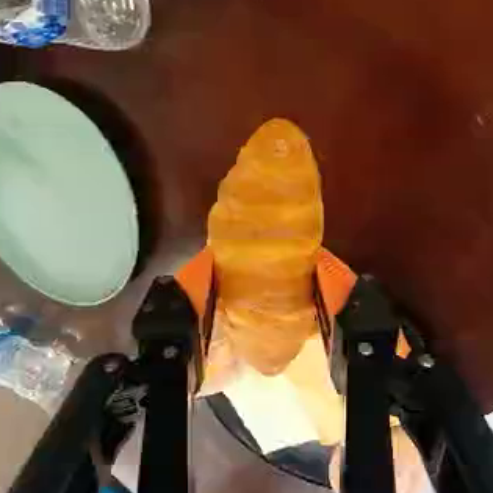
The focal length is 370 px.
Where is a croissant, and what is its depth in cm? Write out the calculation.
Location: (265, 221)
Edge pixels: (210, 247), (320, 247)
Span in pixels = 320 − 210 = 110 px
Actual span ≈ 5.0 cm
Depth = focal length × actual span ÷ span in pixels = 370 × 5.0 ÷ 110 = 16.8 cm
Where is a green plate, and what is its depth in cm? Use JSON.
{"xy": [46, 180], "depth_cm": 41.7}
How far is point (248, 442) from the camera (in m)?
0.415
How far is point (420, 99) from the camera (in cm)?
25.9
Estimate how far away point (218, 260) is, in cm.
17.1
